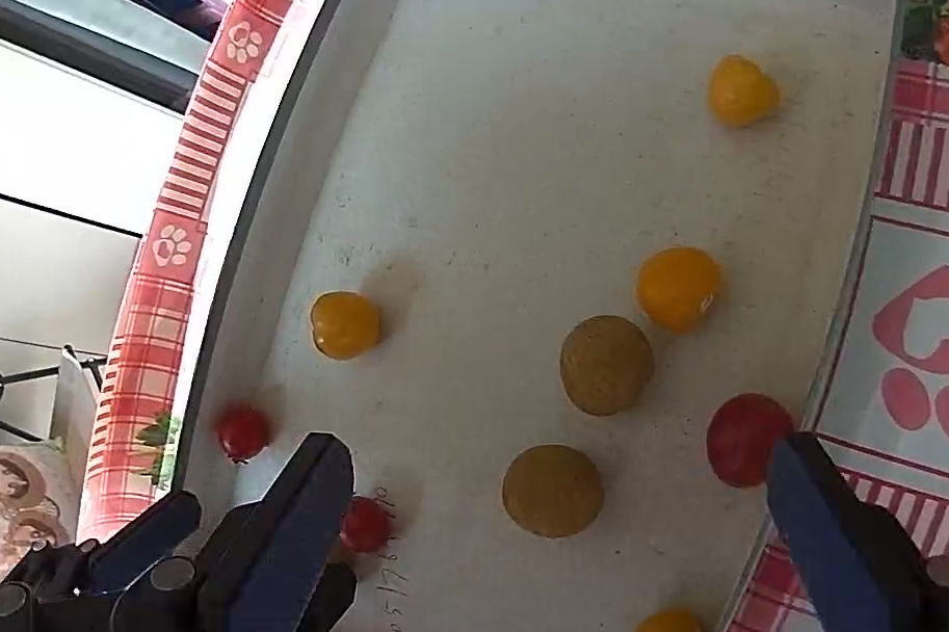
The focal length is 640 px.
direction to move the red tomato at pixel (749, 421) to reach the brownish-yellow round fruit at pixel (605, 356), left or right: left
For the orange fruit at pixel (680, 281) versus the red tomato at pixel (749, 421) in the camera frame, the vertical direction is up.
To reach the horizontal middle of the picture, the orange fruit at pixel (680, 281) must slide left.
